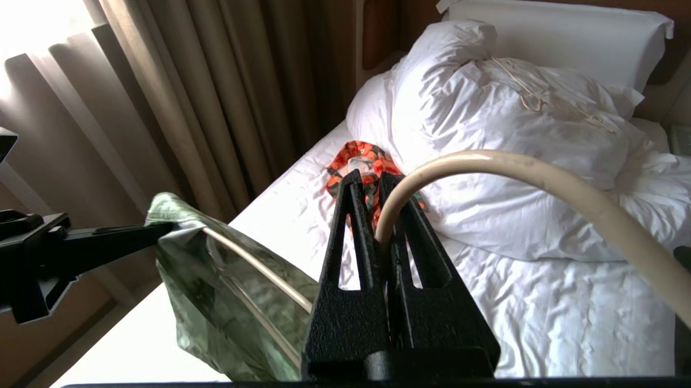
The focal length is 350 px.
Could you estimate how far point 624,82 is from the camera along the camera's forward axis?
1.135 meters

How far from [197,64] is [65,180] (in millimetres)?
727

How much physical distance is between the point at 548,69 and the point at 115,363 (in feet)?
4.870

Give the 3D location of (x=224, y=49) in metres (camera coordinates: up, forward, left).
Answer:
(0.664, 1.593, 0.564)

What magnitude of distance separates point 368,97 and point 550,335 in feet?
3.105

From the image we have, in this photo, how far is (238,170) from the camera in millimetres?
1859

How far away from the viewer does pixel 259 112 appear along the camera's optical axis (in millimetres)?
1889

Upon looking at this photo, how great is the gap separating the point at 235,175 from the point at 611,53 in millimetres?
1660

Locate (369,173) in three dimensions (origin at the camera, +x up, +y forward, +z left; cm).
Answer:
(6.5, 108.7, -7.0)

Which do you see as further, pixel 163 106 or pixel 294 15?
pixel 294 15

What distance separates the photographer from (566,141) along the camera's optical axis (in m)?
0.895

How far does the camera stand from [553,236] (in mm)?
876

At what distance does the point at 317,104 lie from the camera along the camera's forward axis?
7.151 ft

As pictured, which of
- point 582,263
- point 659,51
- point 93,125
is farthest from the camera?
point 93,125

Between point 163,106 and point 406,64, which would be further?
point 163,106

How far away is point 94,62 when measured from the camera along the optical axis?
1.368m

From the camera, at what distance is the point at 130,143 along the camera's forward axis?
1557mm

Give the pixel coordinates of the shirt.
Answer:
[227,291]
